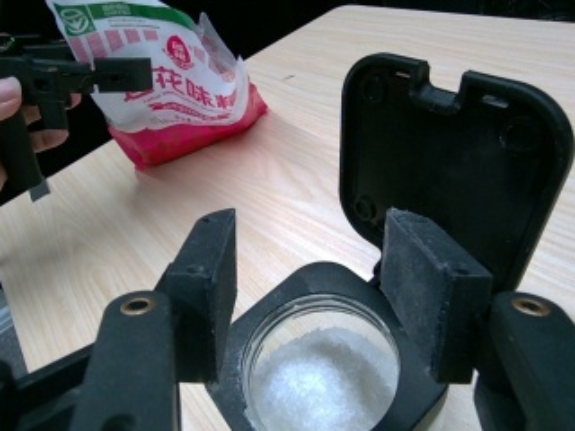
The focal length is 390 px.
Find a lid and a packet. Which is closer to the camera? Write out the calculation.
Lid: at (457, 157), depth ≈ 11.3 cm
Packet: at (203, 103), depth ≈ 33.2 cm
Comparison: 11.3 < 33.2
Closer: lid
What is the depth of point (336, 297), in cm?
15.7
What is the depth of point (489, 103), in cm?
9.9
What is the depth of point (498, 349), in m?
0.065
